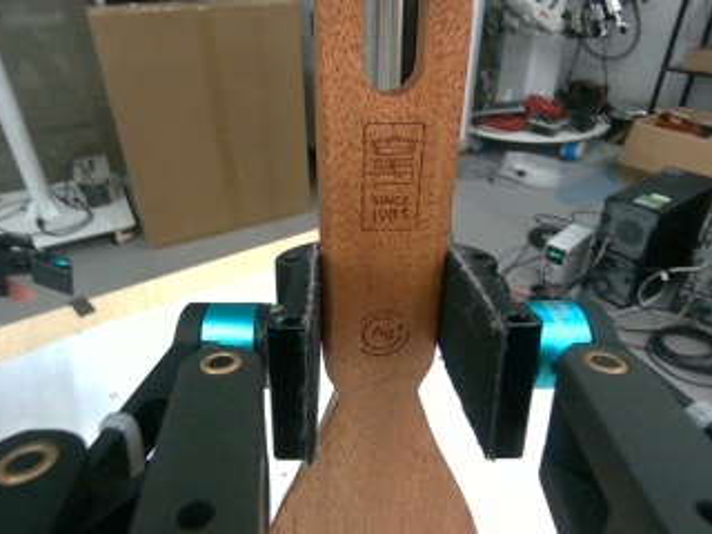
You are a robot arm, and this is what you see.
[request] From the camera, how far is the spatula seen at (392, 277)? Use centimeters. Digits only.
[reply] 9.3
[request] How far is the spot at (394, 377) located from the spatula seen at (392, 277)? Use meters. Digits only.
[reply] 0.022
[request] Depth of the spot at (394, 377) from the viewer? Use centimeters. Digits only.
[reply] 10.0
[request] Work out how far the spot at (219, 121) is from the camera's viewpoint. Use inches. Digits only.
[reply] 73.4
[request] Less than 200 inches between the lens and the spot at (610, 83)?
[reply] yes
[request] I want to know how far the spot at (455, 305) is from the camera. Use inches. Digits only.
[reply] 3.6
